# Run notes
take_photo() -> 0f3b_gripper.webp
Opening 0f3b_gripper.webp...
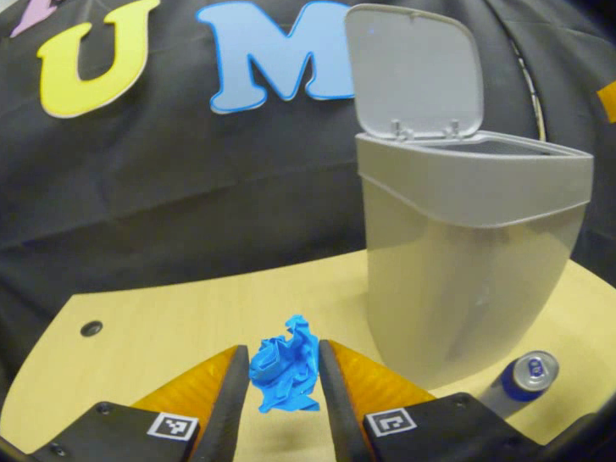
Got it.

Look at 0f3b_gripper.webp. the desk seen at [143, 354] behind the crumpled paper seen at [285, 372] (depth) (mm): 211
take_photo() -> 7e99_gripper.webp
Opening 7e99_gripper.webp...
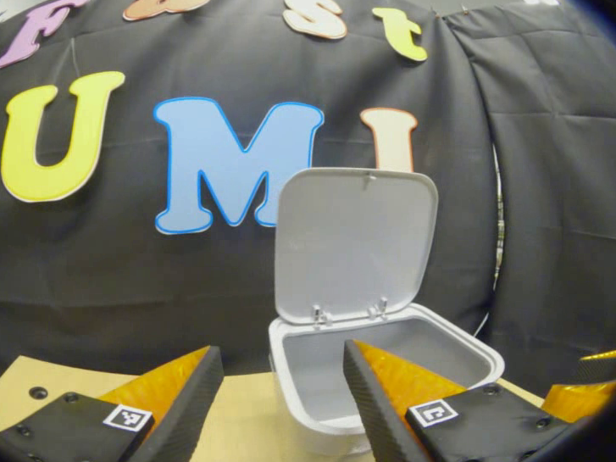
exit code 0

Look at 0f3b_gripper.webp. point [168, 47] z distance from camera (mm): 418
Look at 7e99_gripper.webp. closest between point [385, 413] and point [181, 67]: point [385, 413]
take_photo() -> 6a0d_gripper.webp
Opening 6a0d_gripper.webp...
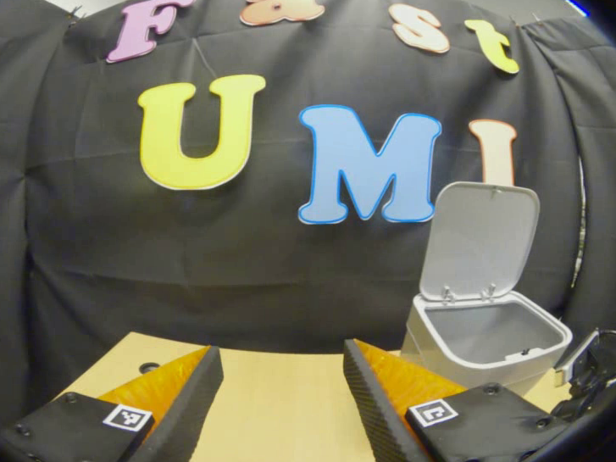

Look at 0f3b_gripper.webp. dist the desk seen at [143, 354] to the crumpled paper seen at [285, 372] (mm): 358
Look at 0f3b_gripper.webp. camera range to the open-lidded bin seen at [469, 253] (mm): 173
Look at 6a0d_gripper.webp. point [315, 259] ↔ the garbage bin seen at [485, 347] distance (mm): 478
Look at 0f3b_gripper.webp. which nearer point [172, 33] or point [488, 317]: point [488, 317]
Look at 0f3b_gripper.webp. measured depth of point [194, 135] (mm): 519
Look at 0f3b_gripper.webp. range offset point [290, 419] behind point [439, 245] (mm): 57
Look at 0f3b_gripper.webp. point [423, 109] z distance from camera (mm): 309
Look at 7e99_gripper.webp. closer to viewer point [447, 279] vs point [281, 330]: point [281, 330]
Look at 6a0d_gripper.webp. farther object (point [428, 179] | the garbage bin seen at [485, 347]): point [428, 179]
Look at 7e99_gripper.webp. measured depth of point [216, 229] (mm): 573
